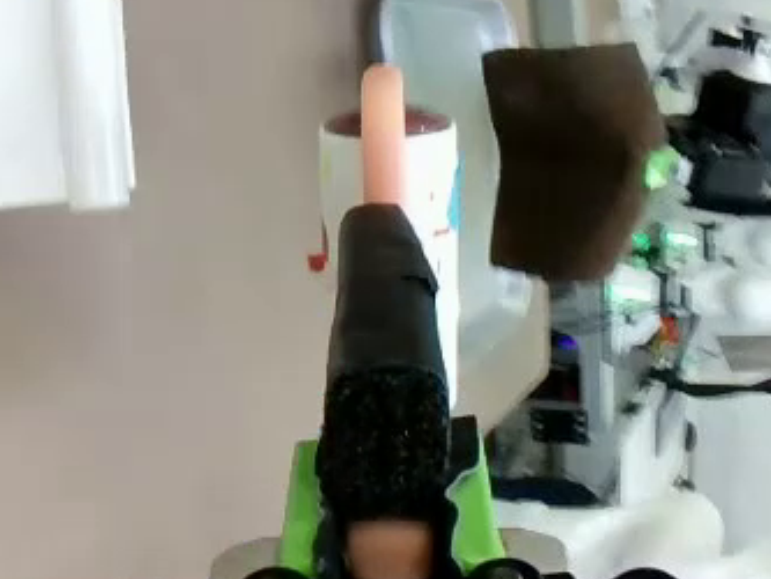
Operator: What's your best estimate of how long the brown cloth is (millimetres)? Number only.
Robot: 155
